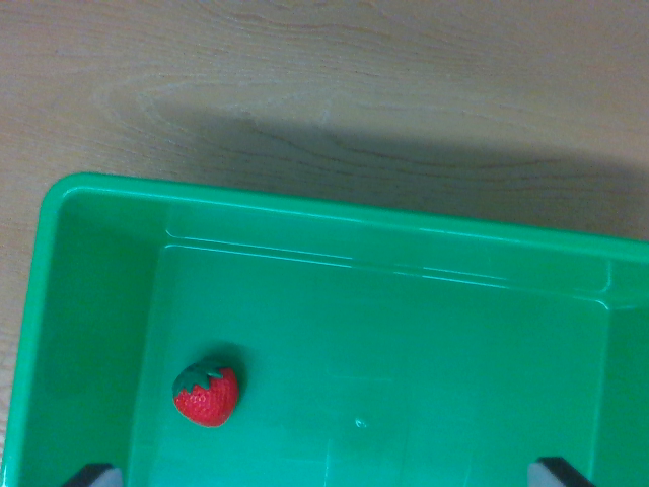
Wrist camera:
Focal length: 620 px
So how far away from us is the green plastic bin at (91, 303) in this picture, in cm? Roughly 40.2 cm
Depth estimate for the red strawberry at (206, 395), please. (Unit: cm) Roughly 43.2 cm
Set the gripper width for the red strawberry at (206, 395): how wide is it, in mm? Roughly 46 mm
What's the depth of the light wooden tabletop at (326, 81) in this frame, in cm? Roughly 48.3 cm
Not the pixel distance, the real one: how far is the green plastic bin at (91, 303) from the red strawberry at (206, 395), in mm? Roughly 99 mm
